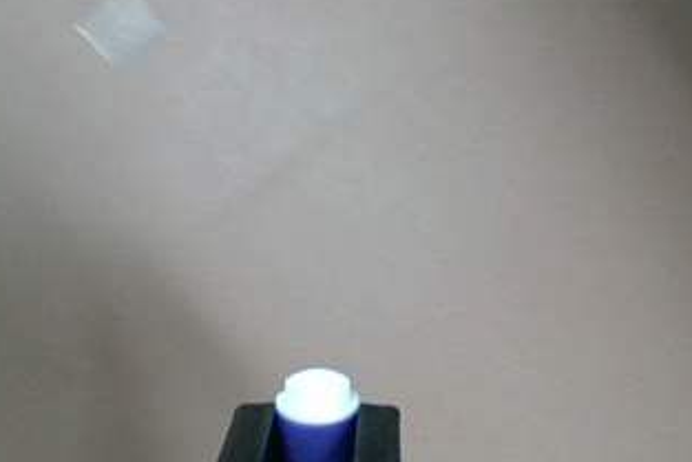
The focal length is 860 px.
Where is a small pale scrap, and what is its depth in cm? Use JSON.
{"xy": [122, 25], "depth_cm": 38.3}
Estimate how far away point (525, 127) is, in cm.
42.0
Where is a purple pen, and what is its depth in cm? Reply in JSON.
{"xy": [319, 403], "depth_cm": 14.6}
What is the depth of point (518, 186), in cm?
41.8
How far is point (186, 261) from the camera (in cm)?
38.6
